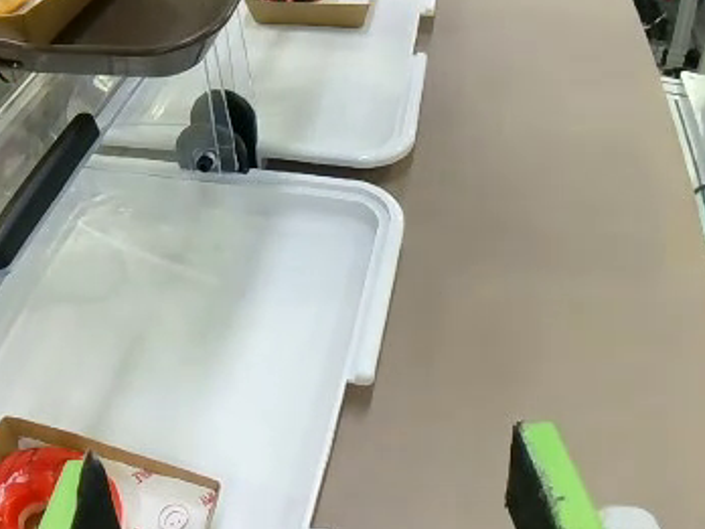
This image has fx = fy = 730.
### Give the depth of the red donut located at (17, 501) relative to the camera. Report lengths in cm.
about 35.3 cm

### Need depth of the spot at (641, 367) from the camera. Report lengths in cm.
about 47.6 cm

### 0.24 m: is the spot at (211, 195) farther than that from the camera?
yes

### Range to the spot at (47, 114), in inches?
about 13.4 in

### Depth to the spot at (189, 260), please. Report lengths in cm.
about 53.3 cm

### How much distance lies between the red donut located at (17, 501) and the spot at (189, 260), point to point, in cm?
about 23.1 cm

